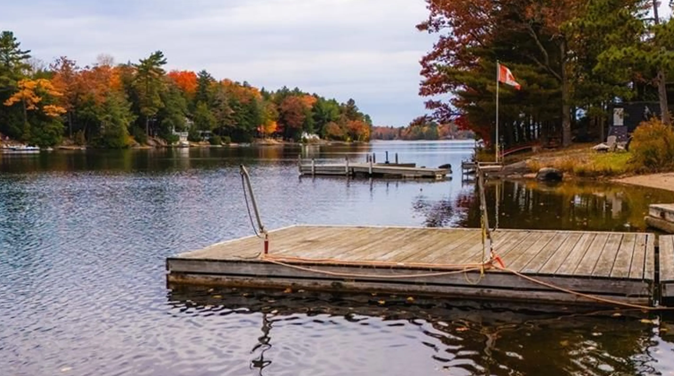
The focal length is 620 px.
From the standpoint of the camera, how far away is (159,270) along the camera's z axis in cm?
1326

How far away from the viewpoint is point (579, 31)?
34.9 metres

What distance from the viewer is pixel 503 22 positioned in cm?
4295

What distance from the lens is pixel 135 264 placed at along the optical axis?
14.0 meters

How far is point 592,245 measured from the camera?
451 inches

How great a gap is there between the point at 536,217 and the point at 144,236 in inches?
471

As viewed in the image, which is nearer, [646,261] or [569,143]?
[646,261]

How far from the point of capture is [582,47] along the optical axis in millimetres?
41519

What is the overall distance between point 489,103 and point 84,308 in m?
35.8

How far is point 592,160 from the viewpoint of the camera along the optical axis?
34.8 meters

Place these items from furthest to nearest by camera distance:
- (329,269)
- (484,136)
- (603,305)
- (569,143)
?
1. (484,136)
2. (569,143)
3. (329,269)
4. (603,305)

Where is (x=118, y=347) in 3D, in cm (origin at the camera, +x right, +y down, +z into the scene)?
(-296, 218, 855)

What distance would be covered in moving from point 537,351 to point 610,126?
4044 cm

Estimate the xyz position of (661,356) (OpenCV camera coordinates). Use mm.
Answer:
(3918, 2037, 7246)

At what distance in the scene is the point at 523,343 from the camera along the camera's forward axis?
7955mm

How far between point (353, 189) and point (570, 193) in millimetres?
12440

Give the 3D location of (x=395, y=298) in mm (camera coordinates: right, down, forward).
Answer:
(991, 1854, 10314)

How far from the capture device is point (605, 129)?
149 ft

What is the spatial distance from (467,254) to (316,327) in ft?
11.4

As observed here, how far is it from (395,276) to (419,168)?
106ft

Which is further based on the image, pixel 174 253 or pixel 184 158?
pixel 184 158

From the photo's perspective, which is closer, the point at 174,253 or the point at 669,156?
the point at 174,253

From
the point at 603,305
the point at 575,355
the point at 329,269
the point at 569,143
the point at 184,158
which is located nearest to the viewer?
the point at 575,355
